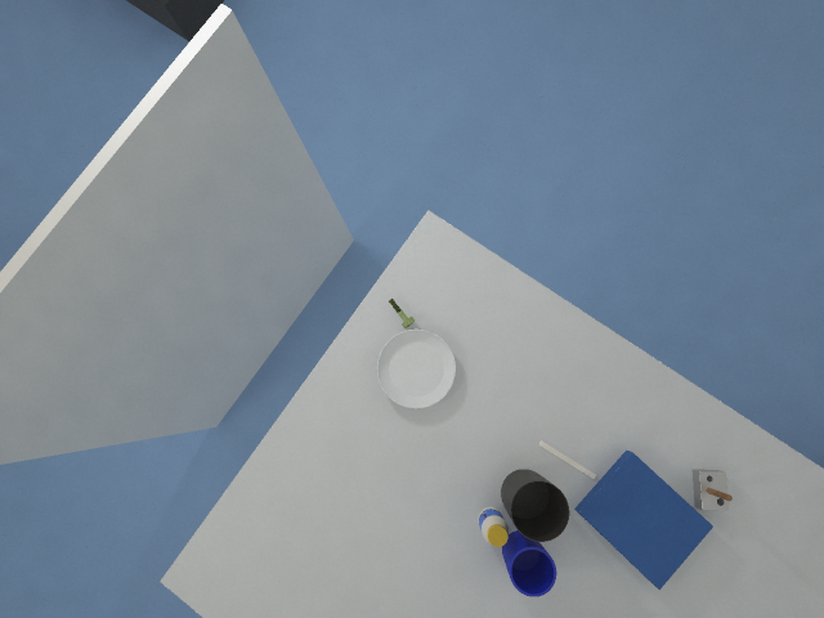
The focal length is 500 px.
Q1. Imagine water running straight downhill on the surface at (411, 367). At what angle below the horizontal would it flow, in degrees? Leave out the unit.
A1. 0

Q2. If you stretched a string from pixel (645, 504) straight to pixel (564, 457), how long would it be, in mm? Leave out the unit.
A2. 143

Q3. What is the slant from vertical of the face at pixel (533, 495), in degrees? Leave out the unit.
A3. 90

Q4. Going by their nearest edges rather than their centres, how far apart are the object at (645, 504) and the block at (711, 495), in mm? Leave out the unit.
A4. 8

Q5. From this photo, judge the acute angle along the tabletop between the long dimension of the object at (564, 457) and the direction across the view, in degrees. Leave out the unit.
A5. 32

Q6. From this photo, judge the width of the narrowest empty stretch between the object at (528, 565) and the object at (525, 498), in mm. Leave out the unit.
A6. 14

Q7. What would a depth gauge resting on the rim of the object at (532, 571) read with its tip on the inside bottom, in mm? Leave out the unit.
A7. 92

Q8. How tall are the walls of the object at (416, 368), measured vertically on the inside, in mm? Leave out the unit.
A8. 14

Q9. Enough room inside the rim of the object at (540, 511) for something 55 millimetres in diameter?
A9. Yes

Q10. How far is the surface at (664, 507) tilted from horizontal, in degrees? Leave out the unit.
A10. 0

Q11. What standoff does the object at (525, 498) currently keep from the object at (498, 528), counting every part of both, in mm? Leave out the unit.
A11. 10

